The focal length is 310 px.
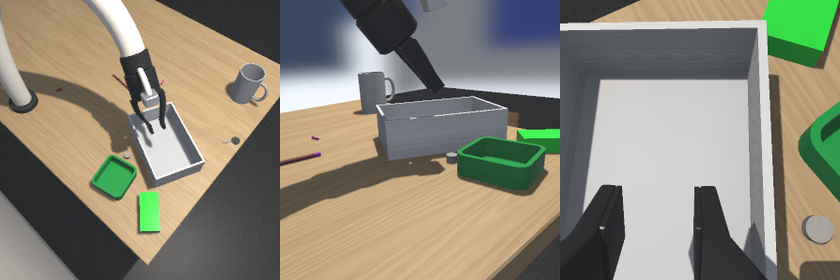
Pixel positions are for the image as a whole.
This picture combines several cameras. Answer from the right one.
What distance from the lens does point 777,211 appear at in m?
0.218

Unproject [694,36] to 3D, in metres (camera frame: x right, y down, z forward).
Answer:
(-0.003, -0.065, 0.193)

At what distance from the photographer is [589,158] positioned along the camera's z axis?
232 millimetres

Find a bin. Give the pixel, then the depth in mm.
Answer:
(646,142), 233 mm

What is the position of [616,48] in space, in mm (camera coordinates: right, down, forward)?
(-57, -63, 207)

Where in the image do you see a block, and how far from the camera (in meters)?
(805, 3), 0.232 meters

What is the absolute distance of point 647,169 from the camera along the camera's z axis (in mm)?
227

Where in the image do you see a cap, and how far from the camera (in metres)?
(817,228), 0.203 metres

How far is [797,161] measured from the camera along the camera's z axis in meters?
0.226

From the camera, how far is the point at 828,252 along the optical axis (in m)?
0.210

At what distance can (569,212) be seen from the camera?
22.2cm

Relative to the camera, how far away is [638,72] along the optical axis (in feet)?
0.792

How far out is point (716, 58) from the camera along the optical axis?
21.8 cm

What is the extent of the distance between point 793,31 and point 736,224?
0.145 meters
